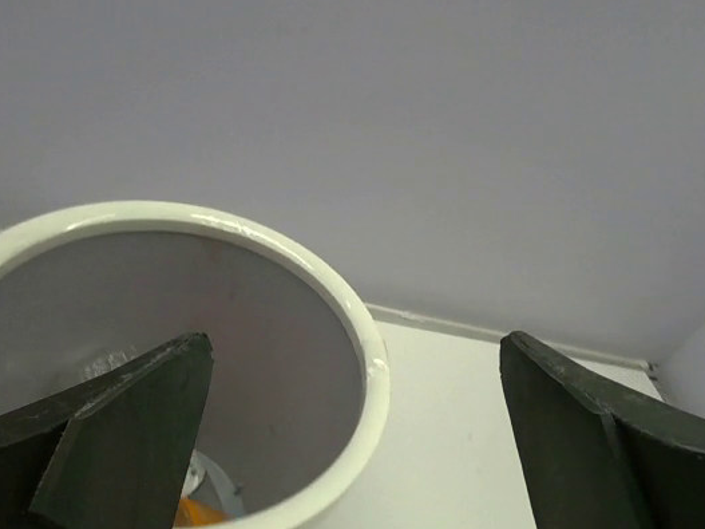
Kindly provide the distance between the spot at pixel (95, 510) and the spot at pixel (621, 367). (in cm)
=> About 104.5 cm.
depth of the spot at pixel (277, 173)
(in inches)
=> About 26.7 in.
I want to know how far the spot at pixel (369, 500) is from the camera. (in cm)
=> About 56.8 cm.
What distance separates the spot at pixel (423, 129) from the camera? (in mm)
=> About 651 mm.
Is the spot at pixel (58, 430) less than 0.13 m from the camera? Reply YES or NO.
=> YES.
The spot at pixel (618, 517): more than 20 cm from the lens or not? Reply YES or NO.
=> NO.
